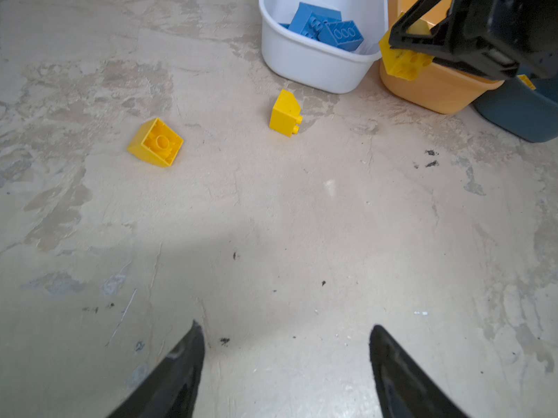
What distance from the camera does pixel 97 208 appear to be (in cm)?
21.6

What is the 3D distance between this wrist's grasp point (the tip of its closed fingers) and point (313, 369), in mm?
134

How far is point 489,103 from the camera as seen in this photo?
0.35 m

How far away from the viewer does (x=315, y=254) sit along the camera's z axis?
0.776 feet

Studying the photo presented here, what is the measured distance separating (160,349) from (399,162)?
0.32 metres

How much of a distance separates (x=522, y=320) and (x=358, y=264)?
19.6 centimetres

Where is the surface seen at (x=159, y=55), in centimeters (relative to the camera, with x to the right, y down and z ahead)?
(-14.8, -17.9, 29.1)

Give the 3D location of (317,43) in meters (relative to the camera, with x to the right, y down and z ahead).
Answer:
(0.043, -0.171, 0.252)

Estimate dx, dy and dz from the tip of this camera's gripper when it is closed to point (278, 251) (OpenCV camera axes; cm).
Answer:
(-0.3, -1.0, 13.5)

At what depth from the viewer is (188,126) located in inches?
10.33

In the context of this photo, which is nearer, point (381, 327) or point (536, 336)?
point (381, 327)

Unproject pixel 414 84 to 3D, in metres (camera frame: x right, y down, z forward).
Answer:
(0.188, -0.161, 0.312)

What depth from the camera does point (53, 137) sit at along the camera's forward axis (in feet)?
0.76

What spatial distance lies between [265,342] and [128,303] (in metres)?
0.12

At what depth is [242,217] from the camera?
0.24 metres

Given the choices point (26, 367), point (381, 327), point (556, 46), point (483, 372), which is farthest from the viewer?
point (483, 372)

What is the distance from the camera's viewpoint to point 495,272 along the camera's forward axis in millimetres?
267

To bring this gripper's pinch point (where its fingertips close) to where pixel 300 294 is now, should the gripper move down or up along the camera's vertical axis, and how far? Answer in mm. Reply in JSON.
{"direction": "down", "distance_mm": 27}

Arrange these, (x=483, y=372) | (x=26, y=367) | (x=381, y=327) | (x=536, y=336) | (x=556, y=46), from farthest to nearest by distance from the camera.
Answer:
(x=536, y=336) → (x=483, y=372) → (x=26, y=367) → (x=556, y=46) → (x=381, y=327)

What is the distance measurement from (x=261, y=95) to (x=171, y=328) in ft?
0.84

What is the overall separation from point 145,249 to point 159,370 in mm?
161

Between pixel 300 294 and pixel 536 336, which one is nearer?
pixel 300 294

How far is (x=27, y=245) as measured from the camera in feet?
0.65

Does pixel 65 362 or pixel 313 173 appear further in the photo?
pixel 313 173

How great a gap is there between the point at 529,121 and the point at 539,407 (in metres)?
0.34

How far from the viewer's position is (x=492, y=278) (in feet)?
0.86

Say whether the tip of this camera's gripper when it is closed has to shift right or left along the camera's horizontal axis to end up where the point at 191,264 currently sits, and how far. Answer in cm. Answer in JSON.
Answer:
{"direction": "left", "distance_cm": 8.0}
